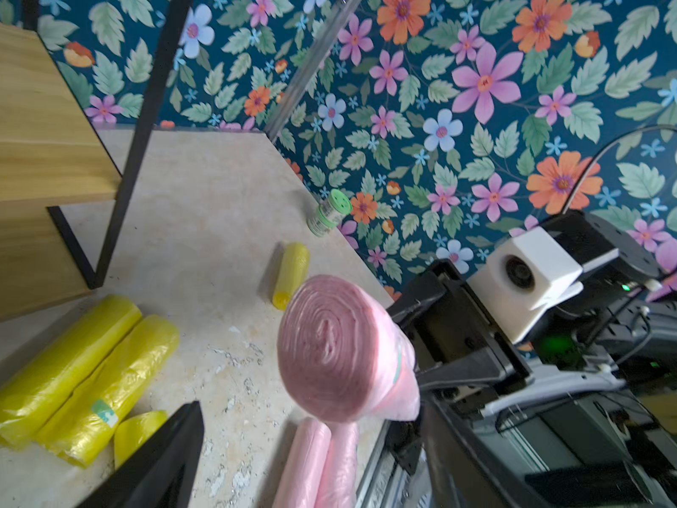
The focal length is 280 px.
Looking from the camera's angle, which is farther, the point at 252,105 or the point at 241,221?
the point at 252,105

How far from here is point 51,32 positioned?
1.204 feet

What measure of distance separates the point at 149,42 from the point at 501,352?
0.65 meters

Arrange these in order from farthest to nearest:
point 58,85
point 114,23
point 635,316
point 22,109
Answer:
1. point 114,23
2. point 635,316
3. point 58,85
4. point 22,109

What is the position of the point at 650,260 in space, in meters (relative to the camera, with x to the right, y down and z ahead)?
(0.249, 0.005, 0.247)

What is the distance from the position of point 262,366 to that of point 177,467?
382mm

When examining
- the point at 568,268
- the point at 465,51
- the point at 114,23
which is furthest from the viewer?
the point at 465,51

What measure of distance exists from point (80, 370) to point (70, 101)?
0.805 feet

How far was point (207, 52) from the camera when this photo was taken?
559 mm

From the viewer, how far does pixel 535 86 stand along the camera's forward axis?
616 millimetres

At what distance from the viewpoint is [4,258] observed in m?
0.29

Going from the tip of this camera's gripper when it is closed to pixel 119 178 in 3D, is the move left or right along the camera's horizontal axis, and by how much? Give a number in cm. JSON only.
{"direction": "left", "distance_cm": 19.5}

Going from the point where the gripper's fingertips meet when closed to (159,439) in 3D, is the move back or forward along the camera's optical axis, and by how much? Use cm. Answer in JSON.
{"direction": "back", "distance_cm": 2.2}

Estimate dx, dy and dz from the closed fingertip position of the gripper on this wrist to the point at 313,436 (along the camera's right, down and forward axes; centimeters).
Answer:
(-3.0, 18.7, 29.7)

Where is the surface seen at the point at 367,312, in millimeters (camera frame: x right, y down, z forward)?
(9, 17, 89)

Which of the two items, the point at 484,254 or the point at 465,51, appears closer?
the point at 465,51

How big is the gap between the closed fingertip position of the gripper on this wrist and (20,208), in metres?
0.26

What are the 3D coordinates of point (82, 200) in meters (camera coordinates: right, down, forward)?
(-0.214, -0.042, 0.221)

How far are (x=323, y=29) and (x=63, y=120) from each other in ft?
2.24

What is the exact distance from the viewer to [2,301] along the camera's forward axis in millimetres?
269

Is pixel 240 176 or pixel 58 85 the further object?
pixel 240 176

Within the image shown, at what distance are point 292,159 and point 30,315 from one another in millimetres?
757

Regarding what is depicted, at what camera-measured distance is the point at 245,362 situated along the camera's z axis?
1.383 feet

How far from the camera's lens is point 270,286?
1.768ft

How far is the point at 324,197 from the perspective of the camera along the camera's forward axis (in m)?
0.92

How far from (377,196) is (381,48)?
34.3 centimetres

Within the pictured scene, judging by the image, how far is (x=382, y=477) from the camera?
18.57 inches
